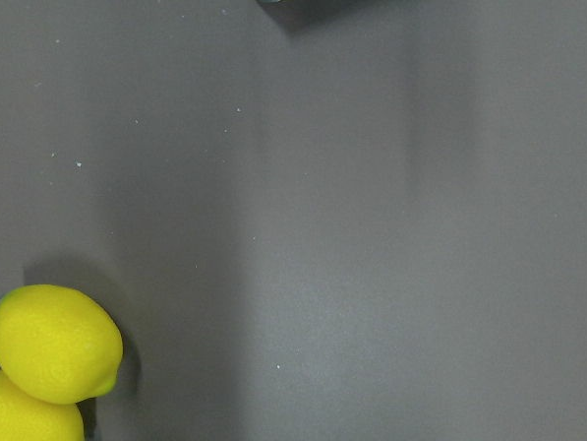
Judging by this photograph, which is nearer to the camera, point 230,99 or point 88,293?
point 230,99

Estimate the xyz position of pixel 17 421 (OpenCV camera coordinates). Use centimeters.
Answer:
(-17.3, 12.6, 28.4)

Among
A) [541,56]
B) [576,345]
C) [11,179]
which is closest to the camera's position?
[541,56]

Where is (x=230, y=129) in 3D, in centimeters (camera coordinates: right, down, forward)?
(-4.2, -6.1, 30.5)

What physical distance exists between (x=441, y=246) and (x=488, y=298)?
0.047 metres

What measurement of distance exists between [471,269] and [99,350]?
0.247m

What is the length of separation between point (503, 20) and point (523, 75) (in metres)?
0.036

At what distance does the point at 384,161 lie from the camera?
299 mm

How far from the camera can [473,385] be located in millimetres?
314

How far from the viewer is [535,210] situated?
29.4 cm

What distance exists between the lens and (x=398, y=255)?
306mm

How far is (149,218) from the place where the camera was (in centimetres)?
31.8

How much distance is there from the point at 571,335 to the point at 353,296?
0.147m

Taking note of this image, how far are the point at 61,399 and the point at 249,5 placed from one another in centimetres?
27.4

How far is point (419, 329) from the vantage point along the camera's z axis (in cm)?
31.2

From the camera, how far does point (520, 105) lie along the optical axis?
0.940ft

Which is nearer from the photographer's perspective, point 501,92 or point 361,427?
point 501,92

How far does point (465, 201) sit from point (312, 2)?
6.38 inches

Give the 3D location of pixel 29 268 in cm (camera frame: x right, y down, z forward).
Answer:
(-19.2, 3.5, 33.1)

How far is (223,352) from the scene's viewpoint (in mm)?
327

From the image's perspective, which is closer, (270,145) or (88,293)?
(270,145)

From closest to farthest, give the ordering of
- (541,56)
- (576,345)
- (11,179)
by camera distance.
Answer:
(541,56) < (576,345) < (11,179)

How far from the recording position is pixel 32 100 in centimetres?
31.5
